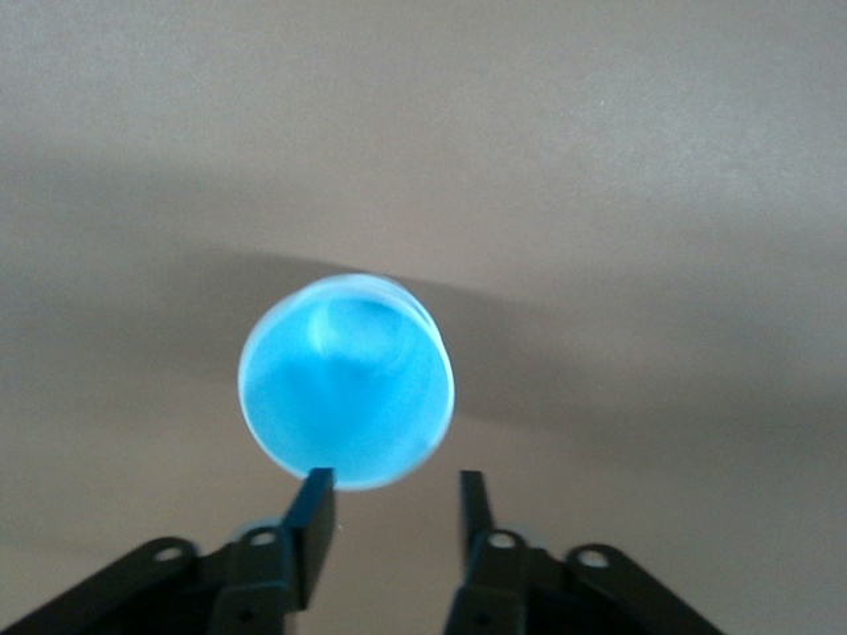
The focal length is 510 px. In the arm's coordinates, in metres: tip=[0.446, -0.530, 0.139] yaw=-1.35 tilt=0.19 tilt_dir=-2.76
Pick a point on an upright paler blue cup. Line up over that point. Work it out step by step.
Upright paler blue cup: at (346, 381)
Where the gripper would land: (399, 426)
Offset right in the picture ~ -0.030 m
Offset up in the picture ~ 0.000 m
Picture right, in the arm's axes = (cos(yaw), sin(yaw)) = (cos(-1.35), sin(-1.35)) = (0.219, -0.976)
Picture up, in the arm's axes = (-sin(yaw), cos(yaw)) = (0.976, 0.219)
Move = offset right * picture right + offset up * picture up = -0.030 * (0.219, -0.976) + 0.000 * (0.976, 0.219) = (-0.007, 0.029) m
New position = tip + move = (0.446, -0.530) + (-0.007, 0.029) = (0.439, -0.501) m
Distance to move = sqrt((-0.007)**2 + 0.029**2) = 0.030 m
Lined up already (within 0.02 m)? 0.030 >= 0.02, so no
